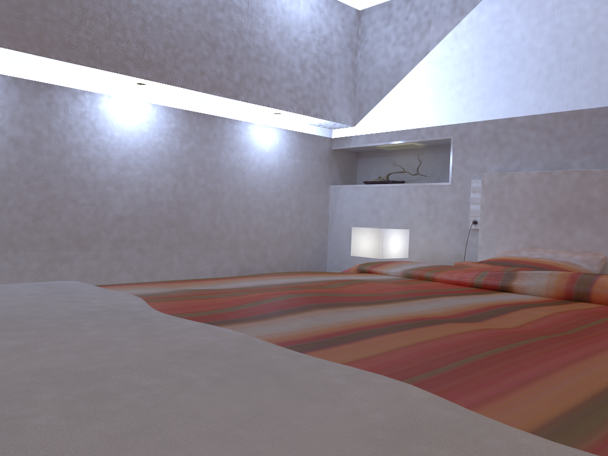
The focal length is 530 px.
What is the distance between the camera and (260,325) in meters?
1.00

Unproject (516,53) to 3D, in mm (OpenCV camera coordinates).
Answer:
(1182, -970, 2932)

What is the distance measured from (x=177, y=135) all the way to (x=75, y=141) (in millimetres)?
585

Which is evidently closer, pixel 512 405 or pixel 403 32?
pixel 512 405

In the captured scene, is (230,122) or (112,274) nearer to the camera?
(112,274)

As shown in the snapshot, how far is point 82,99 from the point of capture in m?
2.70

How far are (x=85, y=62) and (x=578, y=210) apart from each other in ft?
8.14

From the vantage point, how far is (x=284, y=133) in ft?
11.9

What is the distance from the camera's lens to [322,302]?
1.24 meters

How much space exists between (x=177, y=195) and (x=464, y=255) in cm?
174

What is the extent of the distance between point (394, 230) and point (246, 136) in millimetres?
1155

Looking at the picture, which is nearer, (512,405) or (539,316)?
(512,405)

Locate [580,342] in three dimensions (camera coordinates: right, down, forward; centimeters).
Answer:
(50, 21, 95)

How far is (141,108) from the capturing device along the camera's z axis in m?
2.92

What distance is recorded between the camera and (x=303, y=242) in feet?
12.5

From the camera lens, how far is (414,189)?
3.41 metres

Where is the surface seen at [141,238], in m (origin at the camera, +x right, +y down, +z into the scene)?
(-0.91, 0.06, 2.95)

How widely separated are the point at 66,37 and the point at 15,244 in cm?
100

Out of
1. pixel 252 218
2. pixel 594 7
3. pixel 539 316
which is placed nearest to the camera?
pixel 539 316

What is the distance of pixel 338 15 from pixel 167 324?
3218mm

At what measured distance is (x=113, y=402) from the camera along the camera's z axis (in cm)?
53

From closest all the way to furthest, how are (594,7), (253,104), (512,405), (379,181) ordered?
(512,405) → (594,7) → (253,104) → (379,181)

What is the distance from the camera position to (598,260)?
97.8 inches
